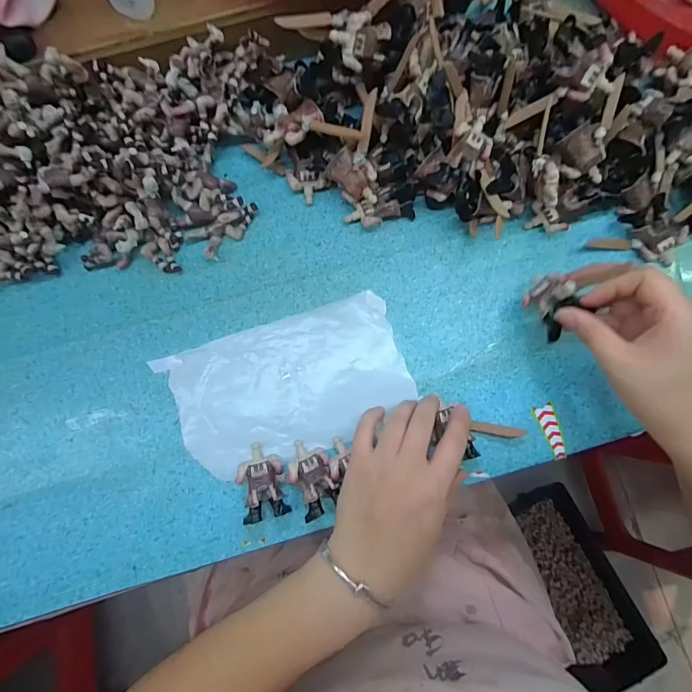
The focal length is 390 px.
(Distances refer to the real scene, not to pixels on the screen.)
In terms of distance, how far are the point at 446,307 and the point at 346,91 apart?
0.718ft

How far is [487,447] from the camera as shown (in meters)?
0.336

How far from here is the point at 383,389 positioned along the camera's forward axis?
34.2cm

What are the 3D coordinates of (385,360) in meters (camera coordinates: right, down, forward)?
(0.035, 0.013, 0.345)

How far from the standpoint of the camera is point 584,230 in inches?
14.33

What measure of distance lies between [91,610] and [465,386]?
3.187 ft

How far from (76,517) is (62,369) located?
0.124 m

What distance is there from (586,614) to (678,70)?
111.6cm

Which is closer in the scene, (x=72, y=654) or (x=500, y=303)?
(x=500, y=303)

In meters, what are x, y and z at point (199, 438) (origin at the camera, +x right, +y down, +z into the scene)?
(-0.125, 0.078, 0.335)

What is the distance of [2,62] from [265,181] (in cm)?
20.7

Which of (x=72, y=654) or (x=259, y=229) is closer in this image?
(x=259, y=229)

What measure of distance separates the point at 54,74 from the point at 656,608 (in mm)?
1516

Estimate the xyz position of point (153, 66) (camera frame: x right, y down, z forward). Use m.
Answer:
(-0.156, -0.226, 0.320)

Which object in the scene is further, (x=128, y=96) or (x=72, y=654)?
(x=72, y=654)

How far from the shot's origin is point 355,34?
0.299m

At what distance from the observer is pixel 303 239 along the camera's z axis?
0.361 metres

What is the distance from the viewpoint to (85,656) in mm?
817

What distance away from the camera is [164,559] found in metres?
0.319

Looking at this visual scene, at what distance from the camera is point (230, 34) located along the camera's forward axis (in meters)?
0.334

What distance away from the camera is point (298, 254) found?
359 mm
